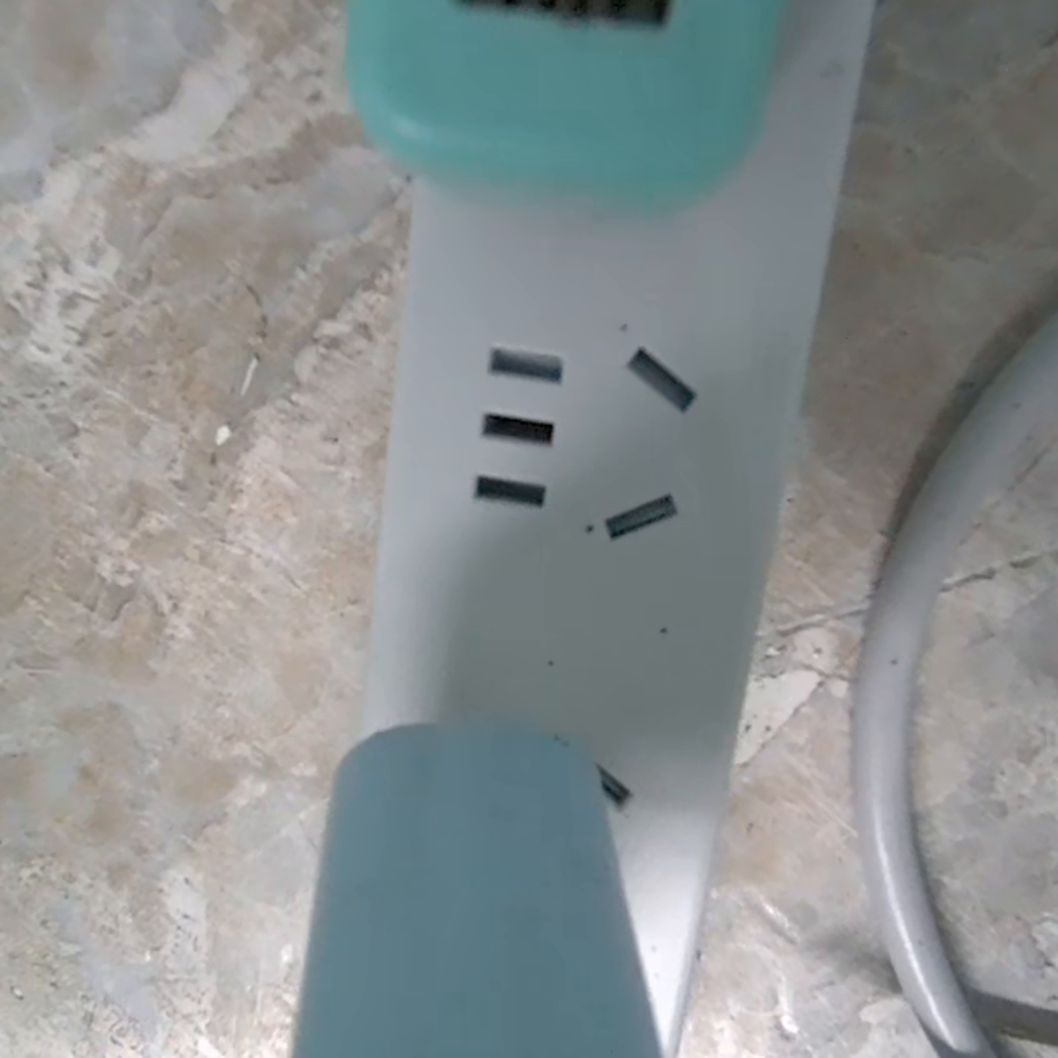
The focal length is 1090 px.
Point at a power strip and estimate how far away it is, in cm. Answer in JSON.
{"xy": [605, 336], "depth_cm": 11.3}
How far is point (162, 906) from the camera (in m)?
0.169
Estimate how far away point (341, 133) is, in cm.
14.2
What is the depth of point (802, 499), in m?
0.144
